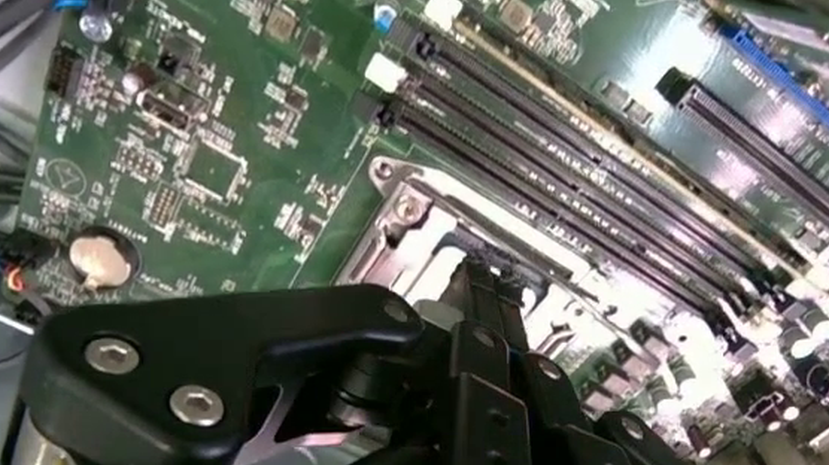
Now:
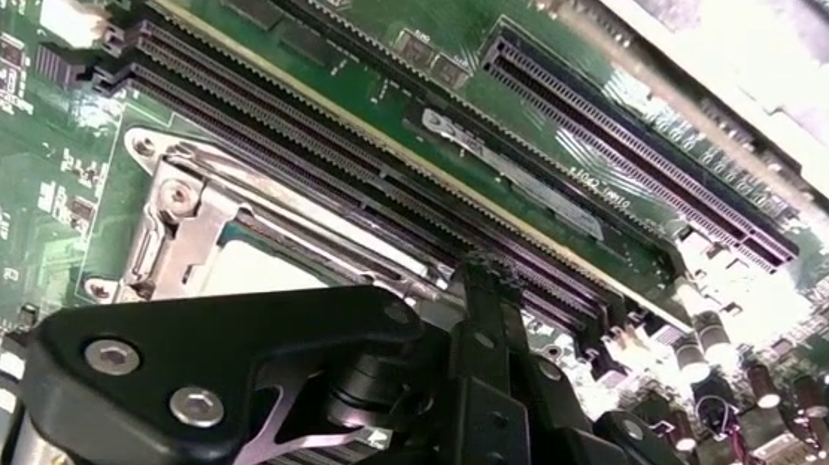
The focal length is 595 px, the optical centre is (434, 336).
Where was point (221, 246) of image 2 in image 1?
[434, 254]
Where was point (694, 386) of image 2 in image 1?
[797, 362]
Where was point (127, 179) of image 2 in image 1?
[359, 199]
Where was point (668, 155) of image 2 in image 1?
[801, 170]
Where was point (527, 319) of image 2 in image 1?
[665, 310]
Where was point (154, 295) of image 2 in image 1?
hidden
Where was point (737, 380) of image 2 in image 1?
[828, 358]
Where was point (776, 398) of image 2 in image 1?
out of view
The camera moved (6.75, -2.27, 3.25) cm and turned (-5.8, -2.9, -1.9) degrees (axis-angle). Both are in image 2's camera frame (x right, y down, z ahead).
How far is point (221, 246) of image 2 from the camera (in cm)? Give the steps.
Match in image 1: (434, 254)
Lens distortion: small
With the camera's turn undone = (434, 254) rotated by (5.8, 2.9, 1.9) degrees = (468, 192)
Shift in x = 468 - 221 = 247 px
Pixels from centre = 468 - 434 = 34 px
Depth = (focal length * move right - pixels from centre * move ahead) / shift = (595 * 6.75 - 34 * 3.25) / 247 = (4016.25 - 110.5) / 247 = 3905.75 / 247 = 15.8 cm
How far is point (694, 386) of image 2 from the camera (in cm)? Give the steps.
Match in image 1: (797, 362)
Lens distortion: small
With the camera's turn undone = (797, 362) rotated by (5.8, 2.9, 1.9) degrees = (839, 315)
Shift in x = 839 - 694 = 145 px
Pixels from centre = 839 - 434 = 405 px
Depth = (focal length * move right - pixels from centre * move ahead) / shift = (595 * 6.75 - 405 * 3.25) / 145 = (4016.25 - 1316.25) / 145 = 2700 / 145 = 18.6 cm
